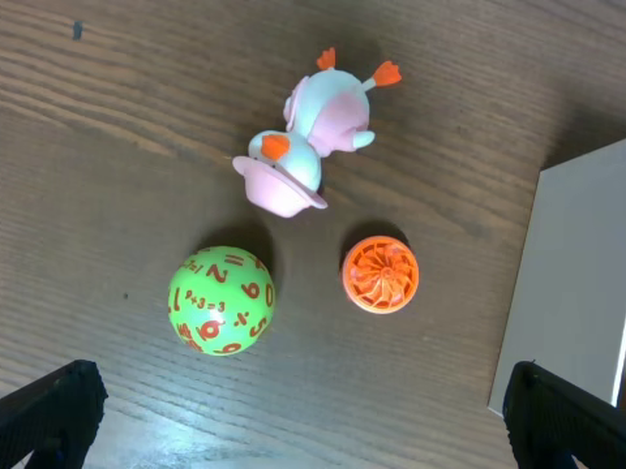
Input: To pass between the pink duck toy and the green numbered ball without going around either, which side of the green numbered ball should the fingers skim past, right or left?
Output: right
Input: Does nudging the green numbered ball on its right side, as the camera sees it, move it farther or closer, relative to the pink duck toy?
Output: farther
